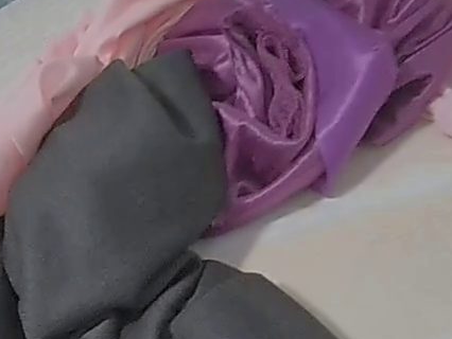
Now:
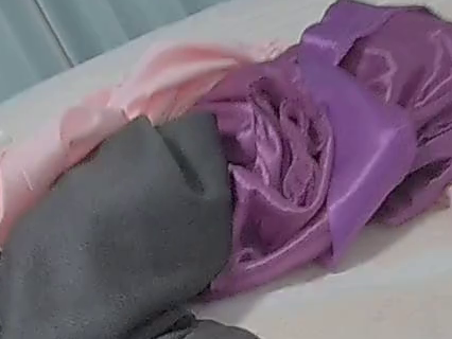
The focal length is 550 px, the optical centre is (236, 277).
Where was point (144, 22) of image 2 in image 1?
out of view
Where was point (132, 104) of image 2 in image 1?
[102, 47]
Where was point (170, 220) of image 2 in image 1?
[167, 169]
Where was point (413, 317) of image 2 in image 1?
[413, 236]
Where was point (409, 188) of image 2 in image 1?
[391, 107]
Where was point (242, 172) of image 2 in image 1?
[226, 107]
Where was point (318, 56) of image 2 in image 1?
out of view
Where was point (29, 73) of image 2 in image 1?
out of view
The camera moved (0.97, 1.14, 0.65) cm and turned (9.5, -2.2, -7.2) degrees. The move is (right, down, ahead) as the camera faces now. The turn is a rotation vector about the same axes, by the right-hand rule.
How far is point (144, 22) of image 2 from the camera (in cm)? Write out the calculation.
Match in image 1: out of view, so can't triangulate
Depth by eye ≈ 156.9 cm
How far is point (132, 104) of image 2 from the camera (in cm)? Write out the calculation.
Match in image 1: (102, 47)
Lens distortion: too large to triangulate
Depth by eye ≈ 28.0 cm
